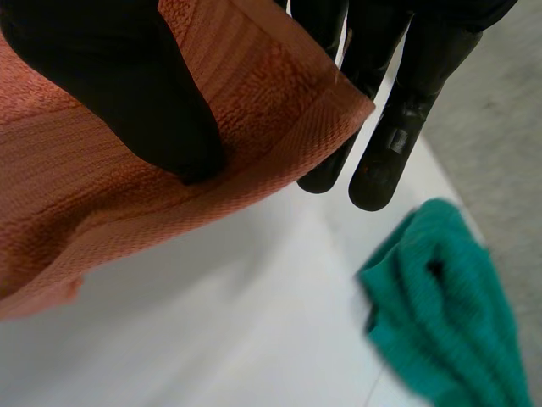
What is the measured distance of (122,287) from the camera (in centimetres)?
15.6

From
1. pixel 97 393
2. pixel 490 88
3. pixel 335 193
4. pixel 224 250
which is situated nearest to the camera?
pixel 97 393

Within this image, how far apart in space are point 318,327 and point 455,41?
185 mm

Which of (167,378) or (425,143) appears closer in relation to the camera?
(167,378)

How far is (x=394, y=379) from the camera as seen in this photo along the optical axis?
9.97 inches

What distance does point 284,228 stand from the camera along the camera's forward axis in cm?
24.3

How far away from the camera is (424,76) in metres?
0.112

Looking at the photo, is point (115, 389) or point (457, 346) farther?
point (457, 346)

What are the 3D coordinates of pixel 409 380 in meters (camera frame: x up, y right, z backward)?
(-0.131, 0.103, -0.242)

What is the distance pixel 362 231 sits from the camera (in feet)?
1.015

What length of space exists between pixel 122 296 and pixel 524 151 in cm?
59.2

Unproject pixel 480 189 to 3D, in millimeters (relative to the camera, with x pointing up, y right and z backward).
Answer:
(19, 358, -558)

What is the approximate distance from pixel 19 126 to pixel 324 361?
214mm

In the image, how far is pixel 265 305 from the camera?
20.4 cm

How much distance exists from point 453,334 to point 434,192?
1.058 feet

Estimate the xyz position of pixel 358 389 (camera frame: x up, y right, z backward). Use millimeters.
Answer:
(-129, 62, -226)

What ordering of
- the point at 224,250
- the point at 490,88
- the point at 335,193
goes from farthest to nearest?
the point at 490,88 → the point at 335,193 → the point at 224,250

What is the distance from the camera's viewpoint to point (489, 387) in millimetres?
214

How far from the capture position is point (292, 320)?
213 millimetres

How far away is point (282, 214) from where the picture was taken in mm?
247

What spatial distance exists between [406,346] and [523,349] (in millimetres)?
548

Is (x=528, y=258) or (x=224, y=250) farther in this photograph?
(x=528, y=258)

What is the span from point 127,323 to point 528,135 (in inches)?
23.33
